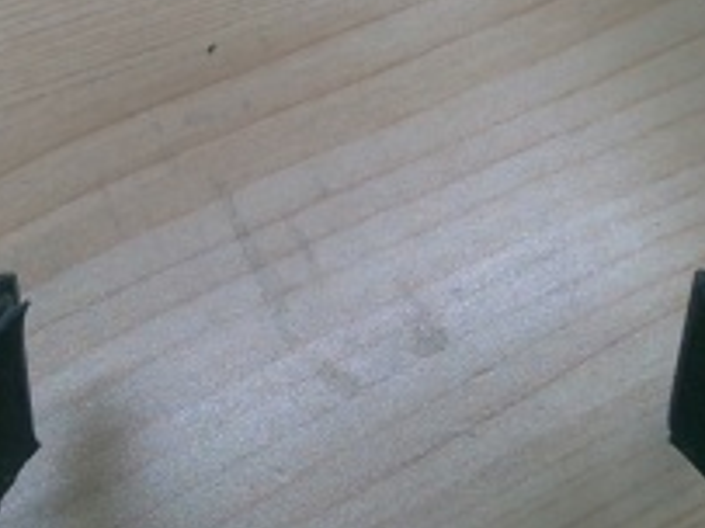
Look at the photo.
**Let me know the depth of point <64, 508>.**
Approx. 10.9 centimetres.

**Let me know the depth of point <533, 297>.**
Approx. 13.0 centimetres.

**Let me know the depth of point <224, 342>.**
Approx. 12.1 centimetres.

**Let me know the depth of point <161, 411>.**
Approx. 11.6 centimetres.

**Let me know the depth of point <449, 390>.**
Approx. 12.2 centimetres.

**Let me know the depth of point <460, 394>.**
Approx. 12.2 centimetres.

